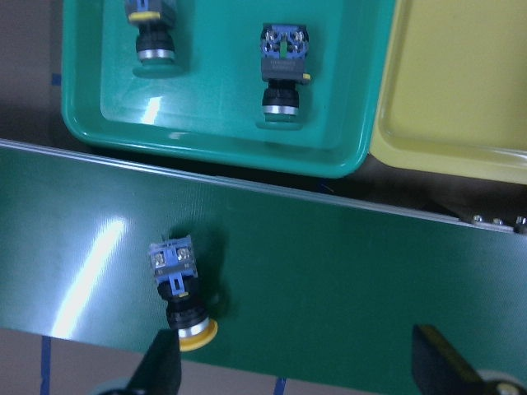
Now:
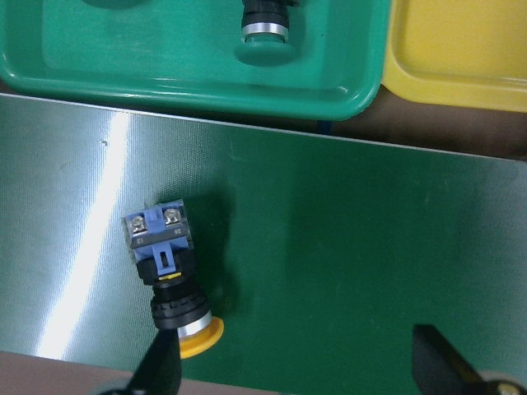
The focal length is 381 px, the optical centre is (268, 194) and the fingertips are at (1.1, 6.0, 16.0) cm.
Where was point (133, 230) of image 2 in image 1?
[156, 264]
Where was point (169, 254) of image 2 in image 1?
[180, 281]
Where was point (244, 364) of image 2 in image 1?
[233, 352]
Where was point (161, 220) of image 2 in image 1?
[175, 257]
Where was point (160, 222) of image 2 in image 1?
[174, 258]
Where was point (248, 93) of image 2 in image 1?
[262, 153]
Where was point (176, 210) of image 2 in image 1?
[186, 249]
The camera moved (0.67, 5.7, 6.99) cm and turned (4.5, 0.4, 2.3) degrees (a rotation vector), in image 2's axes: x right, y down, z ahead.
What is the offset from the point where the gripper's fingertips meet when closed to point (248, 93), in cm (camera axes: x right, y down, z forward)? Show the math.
Same point in image 1: (262, 153)
Lens distortion: small
Corrected for the turn = (262, 153) rotated by (-4.5, -0.4, -2.3) degrees = (258, 183)
Shift in y = 183 - 93 = 90 px
Pixels from centre = 183 - 194 = -11 px
Depth = (focal length · move down - pixels from centre · move ahead) / shift = (381 · 5.7 - (-11) · 6.99) / 90 = (2171.7 - (-76.89)) / 90 = 2248.59 / 90 = 25.0 cm
Right of the camera = (x - centre x) · depth / focal length = (248 - 268) · 25.0 / 381 = -1.3 cm
Down from the camera = (y - centre y) · depth / focal length = (93 - 194) · 25.0 / 381 = -6.6 cm
From the fingertips = (right, down, depth) - fingertips = (-1.3, -6.6, 25.0) - (1.1, 6.0, 16.0) = (-2.4, -12.6, 9.0) cm
Would closing now pinch that exact spot? no
